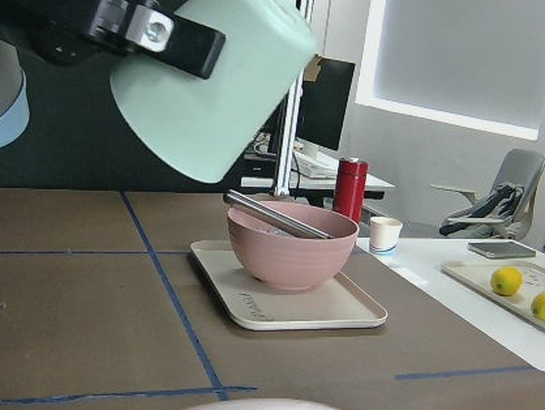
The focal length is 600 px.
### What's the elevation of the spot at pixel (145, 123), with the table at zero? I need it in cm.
Its height is 29.5 cm.

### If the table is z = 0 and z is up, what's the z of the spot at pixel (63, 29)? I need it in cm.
It's 34.4 cm up.

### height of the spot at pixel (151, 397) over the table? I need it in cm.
Its height is 0.0 cm.

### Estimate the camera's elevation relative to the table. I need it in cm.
It's 34.4 cm up.

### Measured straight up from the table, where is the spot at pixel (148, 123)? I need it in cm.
Its height is 29.5 cm.

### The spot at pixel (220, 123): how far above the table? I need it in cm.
It's 29.9 cm up.

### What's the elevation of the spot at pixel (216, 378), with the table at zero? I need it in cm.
It's 0.0 cm up.

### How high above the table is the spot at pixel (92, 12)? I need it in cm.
Its height is 35.4 cm.

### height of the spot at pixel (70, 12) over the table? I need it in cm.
Its height is 35.3 cm.

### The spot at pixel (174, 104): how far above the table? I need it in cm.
It's 30.8 cm up.

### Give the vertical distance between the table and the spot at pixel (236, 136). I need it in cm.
Its height is 29.1 cm.

